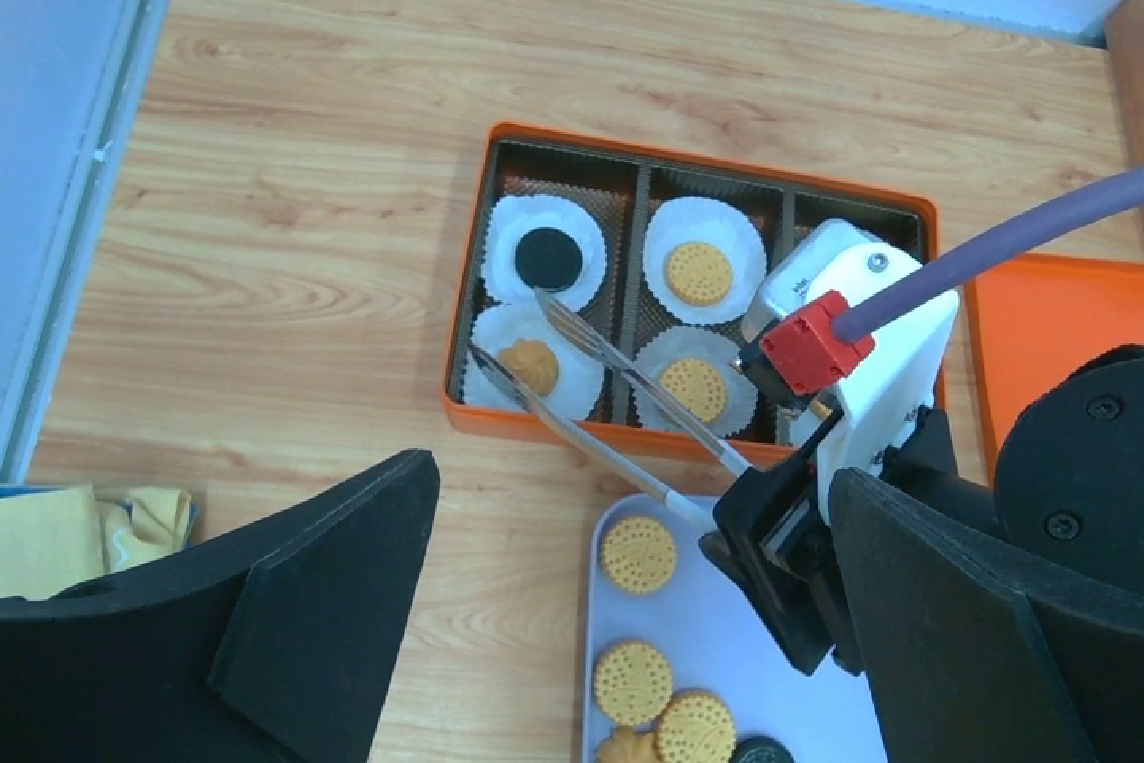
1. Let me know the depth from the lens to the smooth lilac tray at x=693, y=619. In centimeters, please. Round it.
43 centimeters
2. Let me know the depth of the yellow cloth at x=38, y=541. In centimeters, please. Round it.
35 centimeters
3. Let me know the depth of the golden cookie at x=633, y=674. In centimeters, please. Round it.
41 centimeters
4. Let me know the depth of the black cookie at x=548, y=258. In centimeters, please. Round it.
47 centimeters
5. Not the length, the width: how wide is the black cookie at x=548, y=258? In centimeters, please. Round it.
5 centimeters
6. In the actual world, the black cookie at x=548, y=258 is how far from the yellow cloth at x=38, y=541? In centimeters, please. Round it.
32 centimeters
